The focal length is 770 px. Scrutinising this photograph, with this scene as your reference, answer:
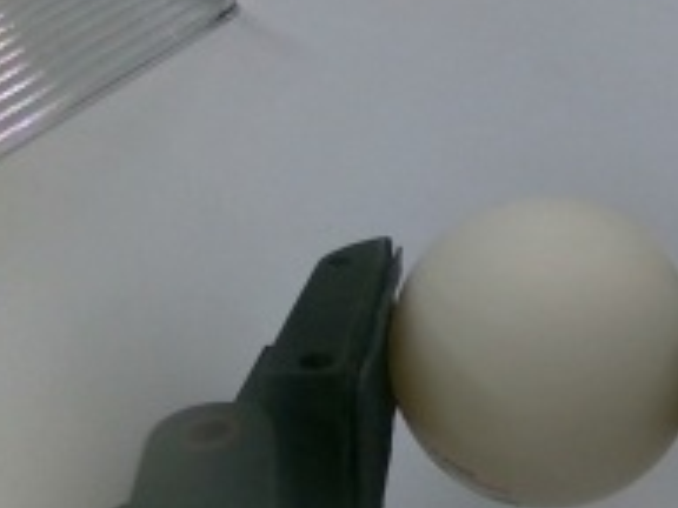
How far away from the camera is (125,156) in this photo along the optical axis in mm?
264

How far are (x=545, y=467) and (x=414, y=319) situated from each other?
0.80 inches

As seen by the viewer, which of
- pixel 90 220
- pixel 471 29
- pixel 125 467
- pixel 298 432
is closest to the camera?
pixel 298 432

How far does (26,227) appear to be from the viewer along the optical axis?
250 millimetres

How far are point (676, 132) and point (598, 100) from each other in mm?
28

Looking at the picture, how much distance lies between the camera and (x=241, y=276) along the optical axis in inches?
8.74

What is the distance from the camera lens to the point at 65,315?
8.84 inches

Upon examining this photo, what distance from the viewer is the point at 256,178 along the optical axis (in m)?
0.25

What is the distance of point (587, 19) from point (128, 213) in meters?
0.17

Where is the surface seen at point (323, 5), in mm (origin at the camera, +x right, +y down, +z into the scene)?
(-5, -97, 305)

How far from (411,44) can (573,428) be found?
0.23 meters

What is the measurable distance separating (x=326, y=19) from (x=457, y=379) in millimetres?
244

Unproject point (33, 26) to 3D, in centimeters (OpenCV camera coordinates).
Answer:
(-11.8, -9.0, 32.4)

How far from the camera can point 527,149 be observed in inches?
9.19

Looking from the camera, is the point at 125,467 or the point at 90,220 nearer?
the point at 125,467

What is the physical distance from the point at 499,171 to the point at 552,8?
0.288ft

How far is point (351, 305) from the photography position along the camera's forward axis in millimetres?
85

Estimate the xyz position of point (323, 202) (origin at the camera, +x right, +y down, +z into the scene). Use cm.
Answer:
(-0.4, -1.5, 23.5)

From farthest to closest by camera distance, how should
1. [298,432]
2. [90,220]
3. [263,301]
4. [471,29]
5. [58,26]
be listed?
[58,26]
[471,29]
[90,220]
[263,301]
[298,432]

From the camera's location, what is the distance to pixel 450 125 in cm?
24.7

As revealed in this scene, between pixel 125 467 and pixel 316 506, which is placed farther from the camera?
pixel 125 467

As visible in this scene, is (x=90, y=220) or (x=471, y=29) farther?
(x=471, y=29)

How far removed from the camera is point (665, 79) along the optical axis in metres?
0.24
